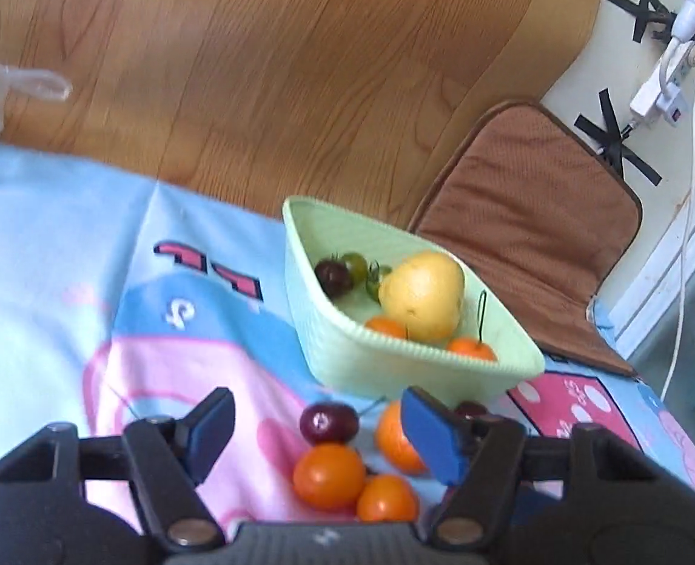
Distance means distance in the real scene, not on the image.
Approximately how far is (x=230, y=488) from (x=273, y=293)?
0.535 feet

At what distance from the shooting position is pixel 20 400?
0.476 feet

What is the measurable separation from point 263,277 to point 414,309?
11.1 centimetres

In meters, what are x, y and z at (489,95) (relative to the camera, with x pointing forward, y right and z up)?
(0.451, 0.158, 0.205)

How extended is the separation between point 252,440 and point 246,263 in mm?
163

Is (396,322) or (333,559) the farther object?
(396,322)

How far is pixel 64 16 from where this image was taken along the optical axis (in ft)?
1.00

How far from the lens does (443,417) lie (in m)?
0.12

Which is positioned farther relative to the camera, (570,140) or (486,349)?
(570,140)

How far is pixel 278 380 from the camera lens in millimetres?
236

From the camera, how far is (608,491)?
6.3 cm

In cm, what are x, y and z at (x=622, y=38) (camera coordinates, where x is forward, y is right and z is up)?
(44.3, 36.0, 31.6)

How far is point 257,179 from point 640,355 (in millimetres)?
694

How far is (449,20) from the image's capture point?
380 mm

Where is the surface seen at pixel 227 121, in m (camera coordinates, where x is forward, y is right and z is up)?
(0.414, -0.117, 0.159)

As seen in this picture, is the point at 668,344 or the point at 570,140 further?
the point at 668,344

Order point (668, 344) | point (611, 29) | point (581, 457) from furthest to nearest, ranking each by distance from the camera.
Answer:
point (668, 344) → point (611, 29) → point (581, 457)

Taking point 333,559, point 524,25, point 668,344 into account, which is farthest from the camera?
point 668,344

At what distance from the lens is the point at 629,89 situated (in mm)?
485

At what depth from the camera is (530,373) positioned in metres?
0.26

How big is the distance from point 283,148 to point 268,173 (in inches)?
1.18

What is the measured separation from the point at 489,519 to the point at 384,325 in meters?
0.22

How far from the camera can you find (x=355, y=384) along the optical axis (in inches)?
9.60
